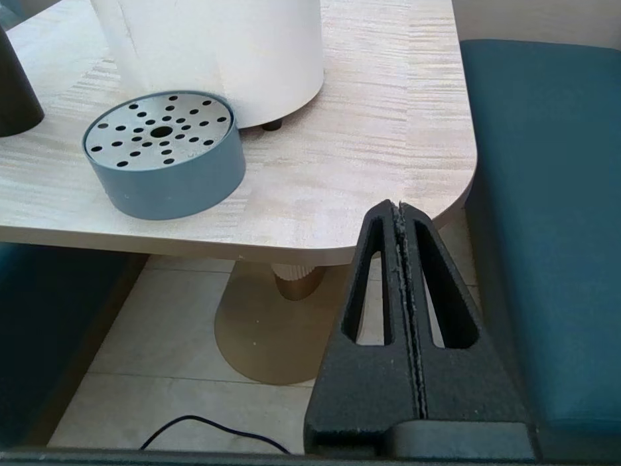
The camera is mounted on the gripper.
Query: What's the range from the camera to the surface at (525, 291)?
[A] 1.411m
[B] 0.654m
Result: [B] 0.654m
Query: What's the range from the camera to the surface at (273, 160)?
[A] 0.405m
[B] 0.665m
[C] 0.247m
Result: [A] 0.405m
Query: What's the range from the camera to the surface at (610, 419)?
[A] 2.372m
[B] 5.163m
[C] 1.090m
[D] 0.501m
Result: [D] 0.501m
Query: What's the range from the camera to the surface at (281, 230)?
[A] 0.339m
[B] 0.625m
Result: [A] 0.339m
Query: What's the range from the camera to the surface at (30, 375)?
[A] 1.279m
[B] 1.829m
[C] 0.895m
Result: [C] 0.895m
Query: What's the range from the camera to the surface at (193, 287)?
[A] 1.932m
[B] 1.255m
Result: [B] 1.255m
